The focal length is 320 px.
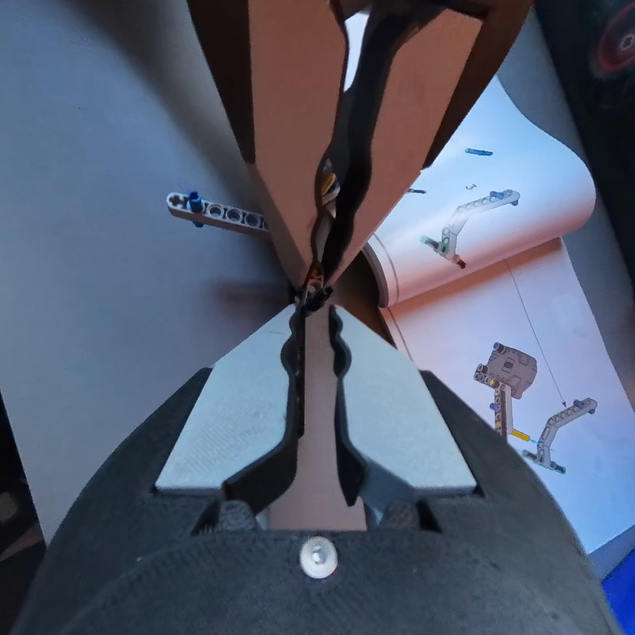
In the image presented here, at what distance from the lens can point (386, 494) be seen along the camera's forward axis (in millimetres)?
64

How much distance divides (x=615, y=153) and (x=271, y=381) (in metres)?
0.251

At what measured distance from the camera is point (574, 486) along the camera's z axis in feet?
0.642

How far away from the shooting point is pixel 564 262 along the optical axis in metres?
0.206

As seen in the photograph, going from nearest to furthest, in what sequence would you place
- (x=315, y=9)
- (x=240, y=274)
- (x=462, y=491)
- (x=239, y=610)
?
(x=239, y=610) → (x=462, y=491) → (x=315, y=9) → (x=240, y=274)

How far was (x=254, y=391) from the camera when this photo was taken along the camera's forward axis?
86 millimetres

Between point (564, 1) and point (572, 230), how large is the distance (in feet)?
0.451

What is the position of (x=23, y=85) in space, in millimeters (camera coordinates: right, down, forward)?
(-163, -128, 187)

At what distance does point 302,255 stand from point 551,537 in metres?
0.109

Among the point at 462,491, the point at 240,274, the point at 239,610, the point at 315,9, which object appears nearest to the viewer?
the point at 239,610

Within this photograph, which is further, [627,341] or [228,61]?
[627,341]

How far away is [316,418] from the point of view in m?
0.185

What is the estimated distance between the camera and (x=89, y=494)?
6.0cm

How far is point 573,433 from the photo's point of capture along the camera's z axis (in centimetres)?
19.9

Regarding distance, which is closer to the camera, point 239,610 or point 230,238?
point 239,610

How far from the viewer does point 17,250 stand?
17.8 cm

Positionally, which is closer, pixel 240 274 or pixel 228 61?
pixel 228 61

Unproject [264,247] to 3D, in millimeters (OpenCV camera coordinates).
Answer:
(-31, -40, 192)

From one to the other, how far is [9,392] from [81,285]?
70 millimetres

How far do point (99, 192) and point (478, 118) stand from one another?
0.748 feet

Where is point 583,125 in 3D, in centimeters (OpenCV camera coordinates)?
(17.0, -12.1, 21.3)

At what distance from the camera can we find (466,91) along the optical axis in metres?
0.104

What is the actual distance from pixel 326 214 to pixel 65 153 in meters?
0.151
